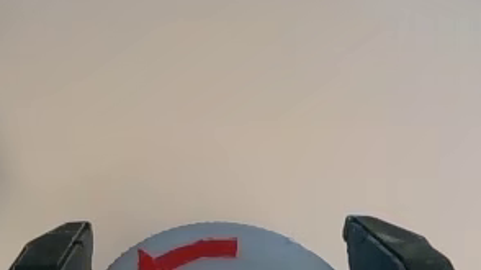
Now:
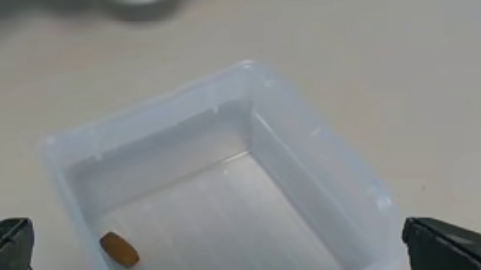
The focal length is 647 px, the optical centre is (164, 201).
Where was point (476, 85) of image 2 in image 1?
out of view
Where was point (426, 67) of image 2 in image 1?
hidden
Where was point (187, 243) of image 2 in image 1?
out of view
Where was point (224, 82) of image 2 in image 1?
out of view
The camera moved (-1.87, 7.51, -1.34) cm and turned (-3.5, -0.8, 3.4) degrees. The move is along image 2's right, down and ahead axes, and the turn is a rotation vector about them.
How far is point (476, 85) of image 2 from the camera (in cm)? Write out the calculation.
Same point in image 1: out of view, so can't triangulate
Depth by eye ≈ 34.5 cm
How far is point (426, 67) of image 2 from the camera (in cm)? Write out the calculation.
Same point in image 1: hidden, so can't triangulate
Depth by eye ≈ 35.9 cm
